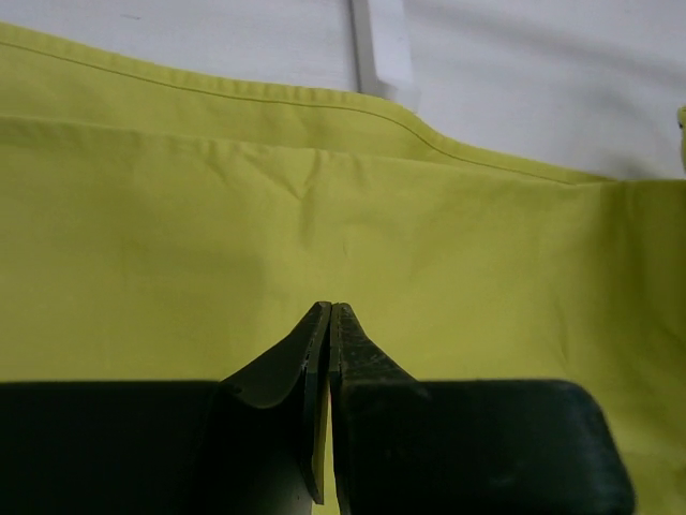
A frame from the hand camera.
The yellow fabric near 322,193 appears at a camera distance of 23.5 centimetres.
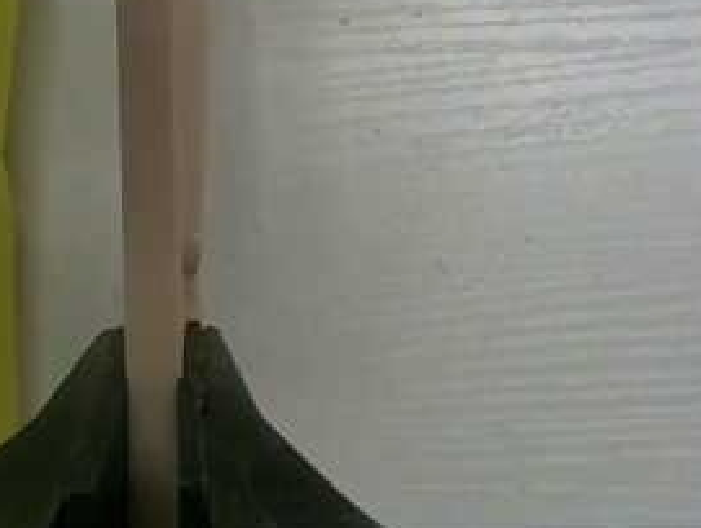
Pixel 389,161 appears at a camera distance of 25.2 centimetres.
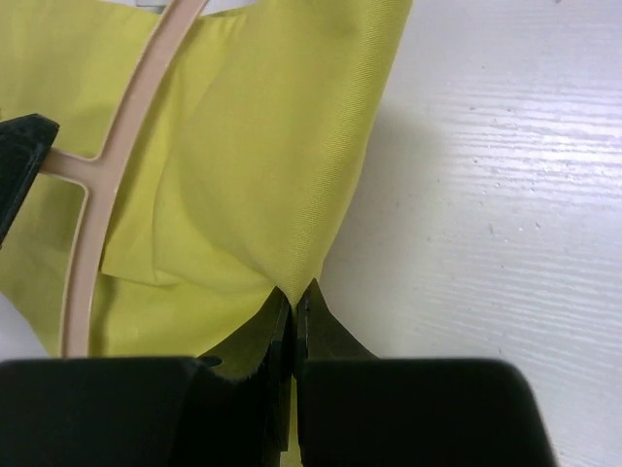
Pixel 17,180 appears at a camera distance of 19.4 centimetres.
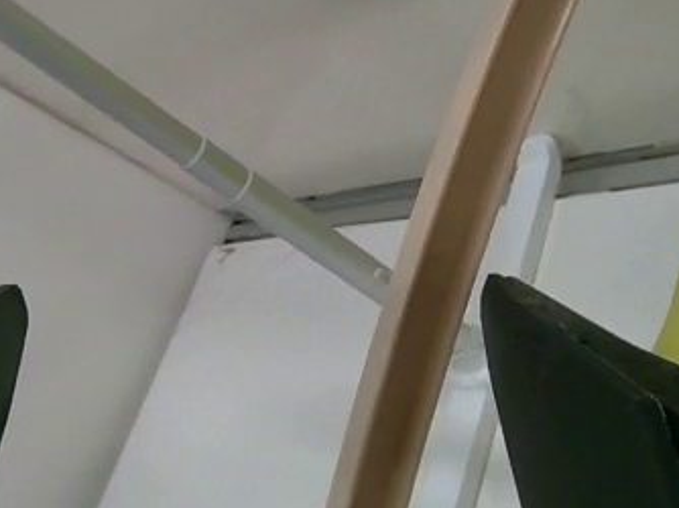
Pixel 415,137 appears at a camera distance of 70.6 centimetres.
